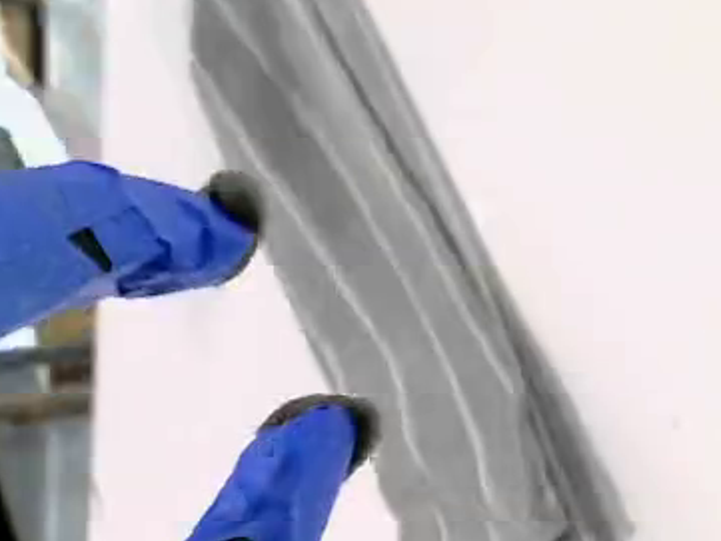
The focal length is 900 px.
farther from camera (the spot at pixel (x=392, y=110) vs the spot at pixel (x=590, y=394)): the spot at pixel (x=392, y=110)
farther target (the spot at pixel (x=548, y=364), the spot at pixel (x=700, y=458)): the spot at pixel (x=548, y=364)
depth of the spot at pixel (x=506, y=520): 30.0 cm
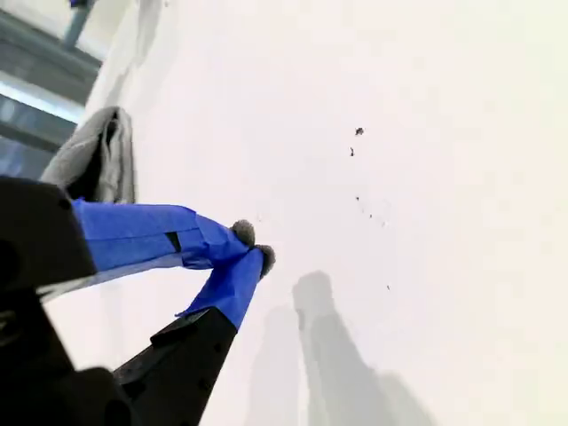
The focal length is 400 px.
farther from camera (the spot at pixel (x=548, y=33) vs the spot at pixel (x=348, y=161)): the spot at pixel (x=348, y=161)
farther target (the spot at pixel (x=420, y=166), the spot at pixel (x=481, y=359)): the spot at pixel (x=420, y=166)
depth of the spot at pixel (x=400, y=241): 12.5 cm
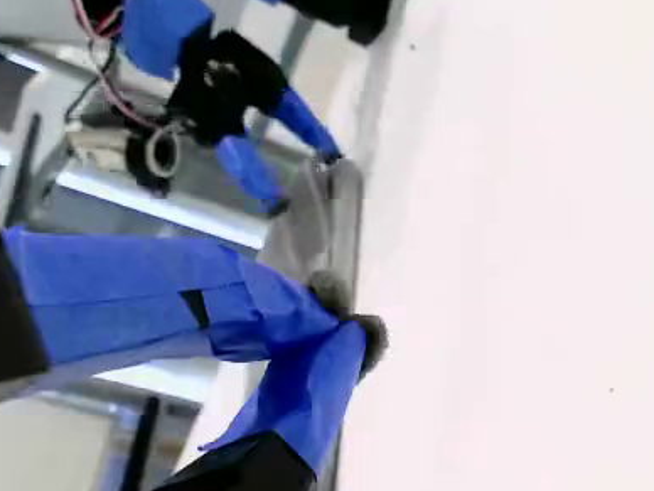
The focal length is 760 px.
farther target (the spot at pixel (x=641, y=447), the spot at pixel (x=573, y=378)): the spot at pixel (x=573, y=378)
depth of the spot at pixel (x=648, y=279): 16.9 cm
